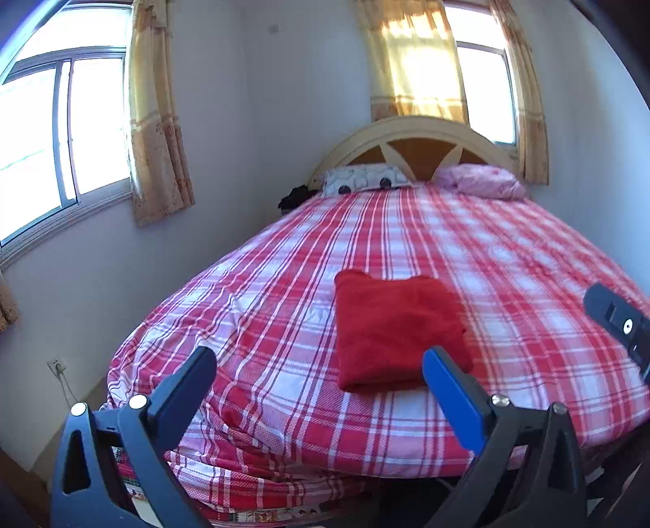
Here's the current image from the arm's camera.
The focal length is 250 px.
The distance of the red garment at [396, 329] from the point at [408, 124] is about 182.7 centimeters.
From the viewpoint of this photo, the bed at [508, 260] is 54.5 centimeters away.
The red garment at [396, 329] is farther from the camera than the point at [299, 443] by 7.6 centimeters.
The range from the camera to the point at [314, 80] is 160.6 centimeters.
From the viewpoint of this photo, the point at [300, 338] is 41.0 centimeters away.
